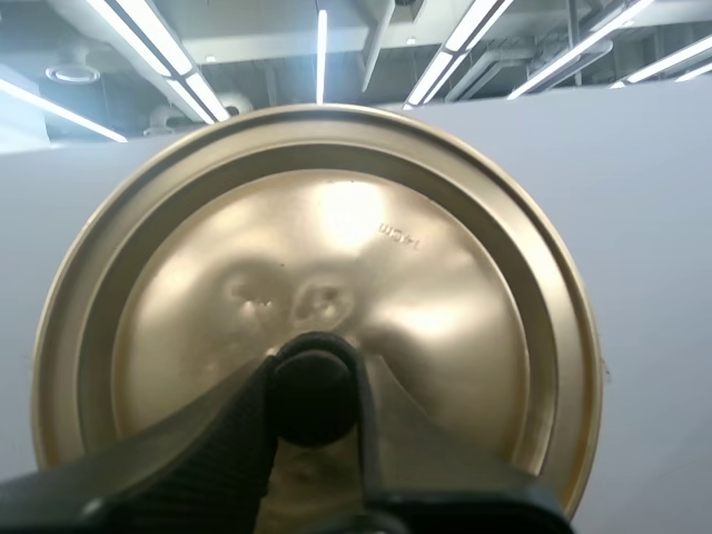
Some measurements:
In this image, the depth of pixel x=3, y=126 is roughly 2.865 m.
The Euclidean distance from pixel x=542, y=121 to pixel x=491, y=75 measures 3.753 m.
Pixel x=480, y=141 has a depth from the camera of 0.430 m.
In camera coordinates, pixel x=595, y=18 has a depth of 3.322 m.
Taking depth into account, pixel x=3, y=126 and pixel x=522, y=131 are 3.624 m apart.
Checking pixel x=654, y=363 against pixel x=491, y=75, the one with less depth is pixel x=654, y=363.
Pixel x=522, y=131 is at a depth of 0.435 m.
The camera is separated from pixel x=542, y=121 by 0.436 m.
